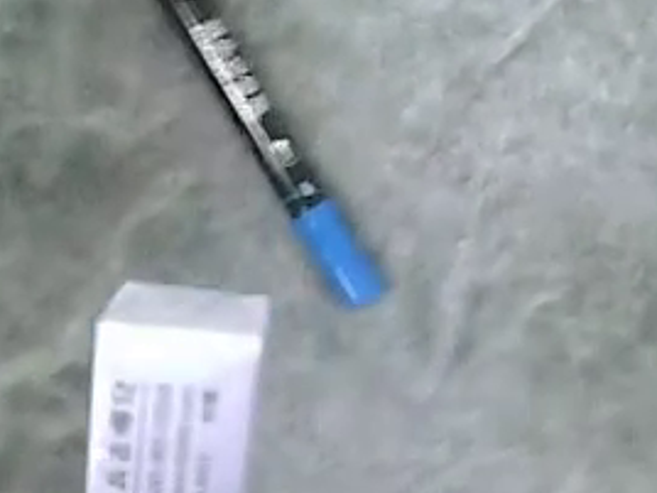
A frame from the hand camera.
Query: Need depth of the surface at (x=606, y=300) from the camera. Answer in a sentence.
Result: The image puts the surface at (x=606, y=300) at a depth of 26.9 cm.
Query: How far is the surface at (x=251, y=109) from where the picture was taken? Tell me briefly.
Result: The depth of the surface at (x=251, y=109) is 26.2 cm.
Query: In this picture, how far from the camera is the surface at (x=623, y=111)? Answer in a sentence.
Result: The estimated depth of the surface at (x=623, y=111) from the camera is 27.0 cm.
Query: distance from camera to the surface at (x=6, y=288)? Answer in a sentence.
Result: Relative to the camera, the surface at (x=6, y=288) sits at a depth of 25.9 cm.
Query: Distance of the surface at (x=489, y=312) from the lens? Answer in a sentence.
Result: The z-distance from the camera to the surface at (x=489, y=312) is 26.6 cm.
